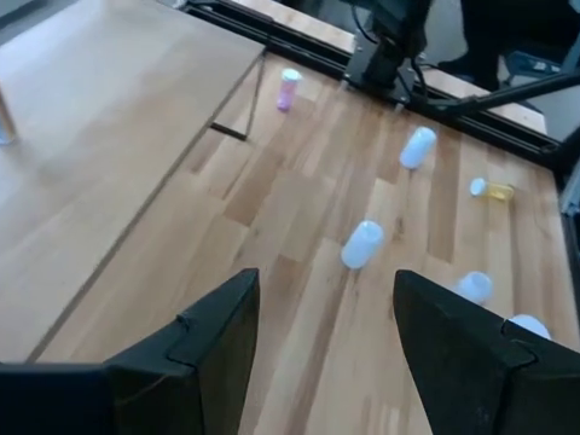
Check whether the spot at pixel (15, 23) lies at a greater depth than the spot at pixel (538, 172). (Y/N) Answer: Y
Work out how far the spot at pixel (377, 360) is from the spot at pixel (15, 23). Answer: About 2.271 m
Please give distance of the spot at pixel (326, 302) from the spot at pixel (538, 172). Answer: About 0.510 m
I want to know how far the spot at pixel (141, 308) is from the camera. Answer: About 0.396 m
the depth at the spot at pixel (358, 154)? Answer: About 0.609 m
